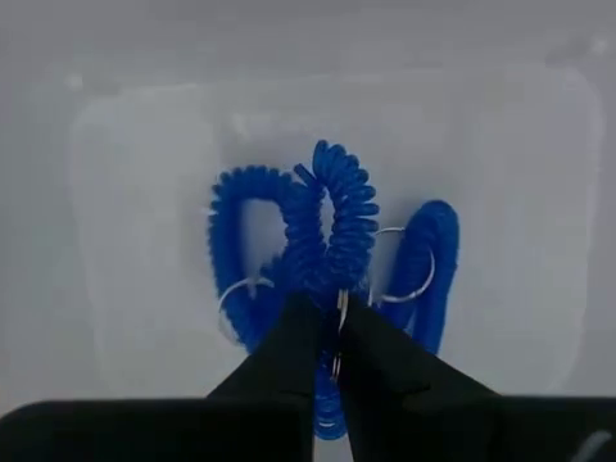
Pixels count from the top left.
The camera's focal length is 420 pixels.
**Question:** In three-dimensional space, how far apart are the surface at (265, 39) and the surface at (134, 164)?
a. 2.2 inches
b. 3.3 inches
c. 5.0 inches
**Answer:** a.

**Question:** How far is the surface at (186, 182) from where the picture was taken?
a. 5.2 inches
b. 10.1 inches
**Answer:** a.

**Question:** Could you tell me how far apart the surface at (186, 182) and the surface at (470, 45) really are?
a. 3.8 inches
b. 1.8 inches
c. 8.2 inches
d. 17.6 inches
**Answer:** a.

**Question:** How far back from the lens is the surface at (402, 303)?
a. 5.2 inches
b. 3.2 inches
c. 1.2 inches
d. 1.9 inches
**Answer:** a.

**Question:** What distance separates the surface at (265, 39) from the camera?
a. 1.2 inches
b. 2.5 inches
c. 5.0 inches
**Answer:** c.

